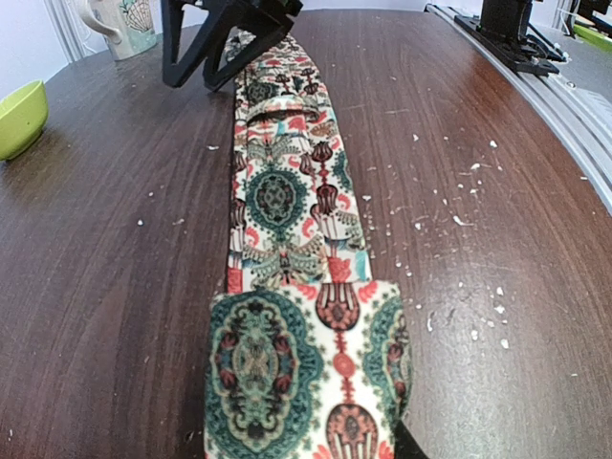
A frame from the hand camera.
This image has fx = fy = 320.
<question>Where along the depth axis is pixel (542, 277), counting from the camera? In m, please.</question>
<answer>Pixel (542, 277) sits about 0.120 metres away.</answer>
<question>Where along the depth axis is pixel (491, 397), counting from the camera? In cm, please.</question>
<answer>It's roughly 9.3 centimetres from the lens.</answer>
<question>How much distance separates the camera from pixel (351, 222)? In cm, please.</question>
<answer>That's 13.7 centimetres.</answer>
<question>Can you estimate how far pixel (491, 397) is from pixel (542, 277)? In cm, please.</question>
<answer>It comes to 6.2 centimetres.</answer>
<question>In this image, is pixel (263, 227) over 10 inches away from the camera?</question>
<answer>no</answer>
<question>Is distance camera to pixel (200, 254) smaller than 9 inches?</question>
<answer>yes</answer>
